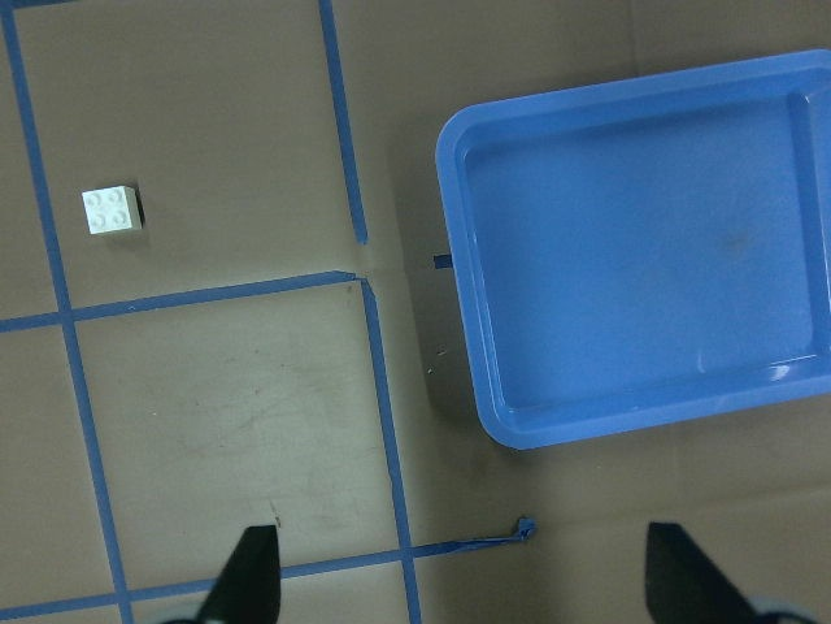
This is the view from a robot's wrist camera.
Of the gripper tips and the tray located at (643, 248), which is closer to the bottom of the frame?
the gripper tips

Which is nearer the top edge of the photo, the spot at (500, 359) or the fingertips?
the spot at (500, 359)

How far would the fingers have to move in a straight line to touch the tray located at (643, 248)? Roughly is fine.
roughly 0.39m

